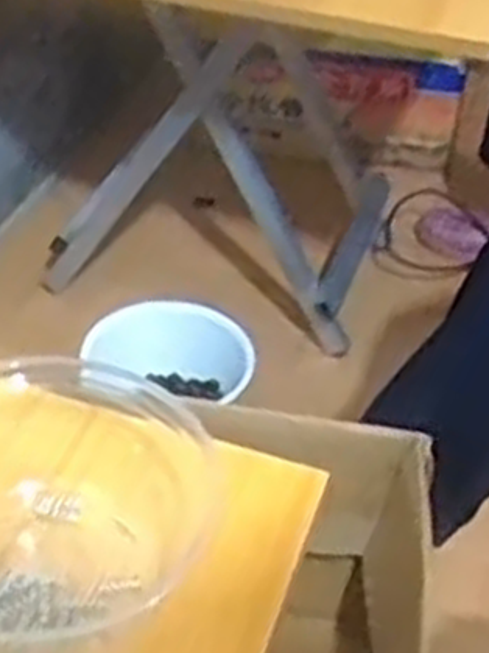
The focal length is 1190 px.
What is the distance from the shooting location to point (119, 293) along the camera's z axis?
146.5 cm

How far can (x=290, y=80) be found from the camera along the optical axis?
165.5 cm

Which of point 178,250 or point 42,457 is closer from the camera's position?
point 42,457

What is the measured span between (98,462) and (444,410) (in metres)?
0.54

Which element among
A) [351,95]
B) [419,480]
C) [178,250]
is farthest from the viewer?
[351,95]

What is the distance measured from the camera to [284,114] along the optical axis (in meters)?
1.73

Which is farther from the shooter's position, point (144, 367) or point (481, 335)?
point (144, 367)

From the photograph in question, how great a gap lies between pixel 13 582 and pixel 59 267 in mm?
992

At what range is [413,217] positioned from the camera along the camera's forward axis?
1653mm

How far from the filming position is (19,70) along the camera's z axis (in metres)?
1.63

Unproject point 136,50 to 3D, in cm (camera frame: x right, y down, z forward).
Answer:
(-14.8, -37.9, 160.8)

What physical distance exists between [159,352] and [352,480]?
35.5 cm

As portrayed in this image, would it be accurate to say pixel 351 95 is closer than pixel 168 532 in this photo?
No

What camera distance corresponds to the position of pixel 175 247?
1450mm

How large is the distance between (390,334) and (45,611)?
1072mm

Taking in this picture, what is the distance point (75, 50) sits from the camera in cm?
161.3

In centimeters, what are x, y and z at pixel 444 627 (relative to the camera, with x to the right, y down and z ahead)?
(17.4, 26.1, 110.9)

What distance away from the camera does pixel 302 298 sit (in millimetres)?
1398

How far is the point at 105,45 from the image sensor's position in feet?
5.27

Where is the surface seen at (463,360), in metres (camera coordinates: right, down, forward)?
(0.175, 0.026, 0.989)

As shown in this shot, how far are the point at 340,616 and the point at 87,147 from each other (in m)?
0.89

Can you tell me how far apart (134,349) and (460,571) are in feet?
1.27

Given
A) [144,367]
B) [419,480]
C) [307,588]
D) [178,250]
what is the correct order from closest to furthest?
[419,480] < [307,588] < [144,367] < [178,250]
